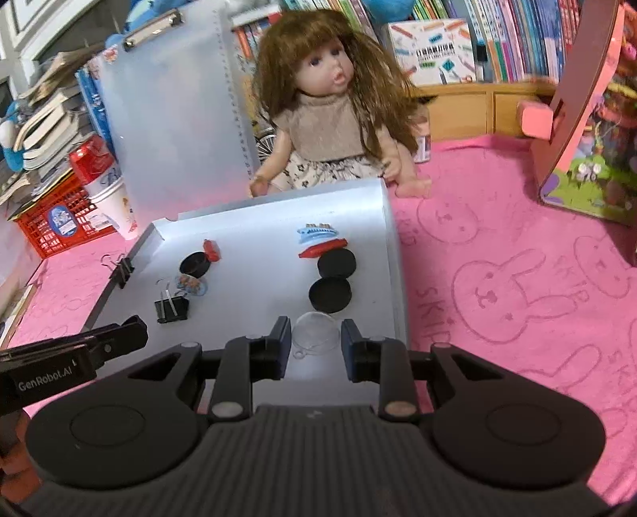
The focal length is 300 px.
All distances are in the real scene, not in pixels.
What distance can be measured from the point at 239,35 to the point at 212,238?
277mm

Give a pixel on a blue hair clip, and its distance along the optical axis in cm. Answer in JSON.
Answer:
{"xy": [315, 232], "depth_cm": 28.3}

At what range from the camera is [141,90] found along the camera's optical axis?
323mm

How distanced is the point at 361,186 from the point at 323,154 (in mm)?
76

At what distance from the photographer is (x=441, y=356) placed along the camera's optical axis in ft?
0.26

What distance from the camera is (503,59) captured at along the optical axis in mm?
298

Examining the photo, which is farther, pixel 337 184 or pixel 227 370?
pixel 337 184

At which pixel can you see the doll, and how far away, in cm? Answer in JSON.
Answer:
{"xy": [331, 103], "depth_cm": 29.6}

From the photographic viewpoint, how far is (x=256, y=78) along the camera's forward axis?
294 mm

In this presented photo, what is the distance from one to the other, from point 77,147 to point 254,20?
30.4cm

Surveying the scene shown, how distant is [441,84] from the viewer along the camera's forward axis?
13.20 inches

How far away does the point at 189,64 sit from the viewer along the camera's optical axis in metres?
0.31

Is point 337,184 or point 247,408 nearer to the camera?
point 247,408

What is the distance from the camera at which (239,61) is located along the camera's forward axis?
12.23 inches

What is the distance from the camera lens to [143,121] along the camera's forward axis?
0.34 meters

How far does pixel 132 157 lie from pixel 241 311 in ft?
1.01

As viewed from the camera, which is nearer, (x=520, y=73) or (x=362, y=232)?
(x=362, y=232)

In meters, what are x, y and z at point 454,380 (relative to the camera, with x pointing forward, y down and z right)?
(0.064, 0.032, 0.035)

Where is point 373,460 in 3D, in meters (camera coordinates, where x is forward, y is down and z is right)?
(0.042, 0.036, 0.010)

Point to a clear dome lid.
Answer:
(317,331)
